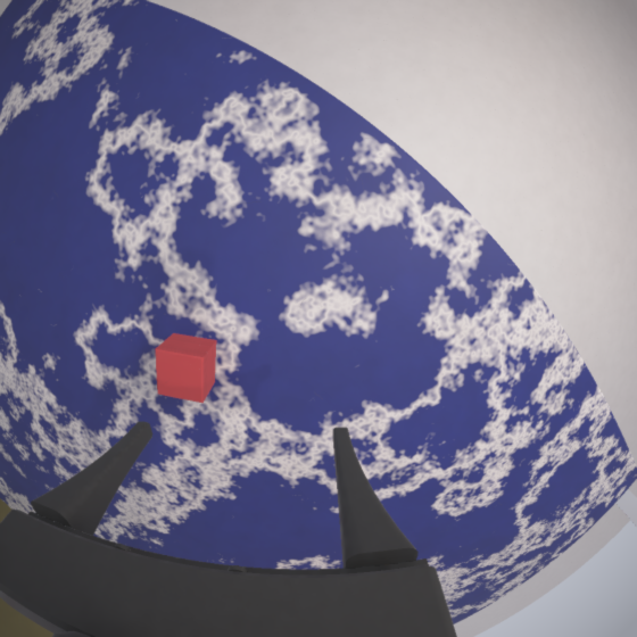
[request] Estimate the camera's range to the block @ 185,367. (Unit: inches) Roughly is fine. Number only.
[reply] 9
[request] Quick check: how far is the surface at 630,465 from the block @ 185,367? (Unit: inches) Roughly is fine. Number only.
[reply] 32
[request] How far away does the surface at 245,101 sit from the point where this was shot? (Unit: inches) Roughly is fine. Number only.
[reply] 9
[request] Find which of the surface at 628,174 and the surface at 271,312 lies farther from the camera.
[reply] surface at 628,174
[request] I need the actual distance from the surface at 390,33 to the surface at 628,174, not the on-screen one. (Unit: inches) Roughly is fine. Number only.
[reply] 50
